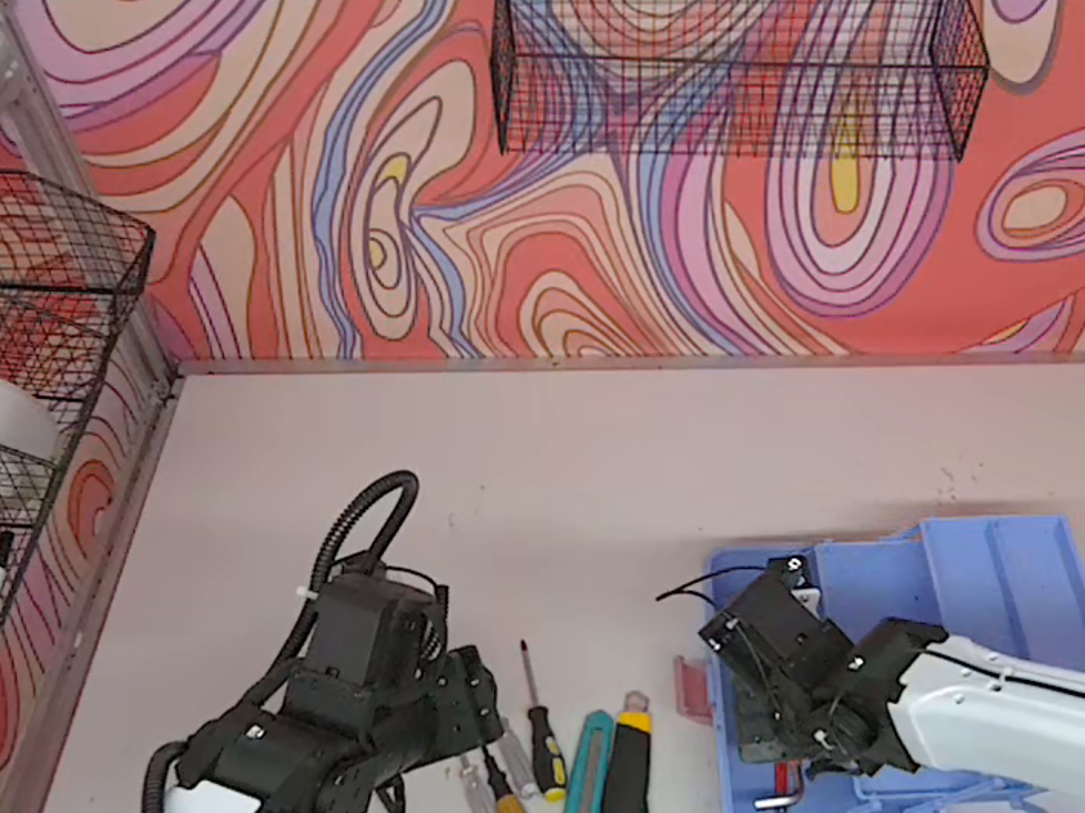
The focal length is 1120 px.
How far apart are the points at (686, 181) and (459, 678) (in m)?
0.593
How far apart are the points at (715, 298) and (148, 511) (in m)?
0.625
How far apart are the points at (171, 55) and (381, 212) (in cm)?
23.3
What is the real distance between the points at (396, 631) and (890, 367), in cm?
77.3
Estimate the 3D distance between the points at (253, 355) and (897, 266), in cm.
72.0
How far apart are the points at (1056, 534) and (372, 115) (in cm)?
72.7
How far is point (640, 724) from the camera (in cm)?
95.0
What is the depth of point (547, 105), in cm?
106.6
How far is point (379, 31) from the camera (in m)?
0.997
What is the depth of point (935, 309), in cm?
123.6
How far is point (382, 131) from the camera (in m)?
1.066
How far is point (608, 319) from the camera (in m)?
1.241
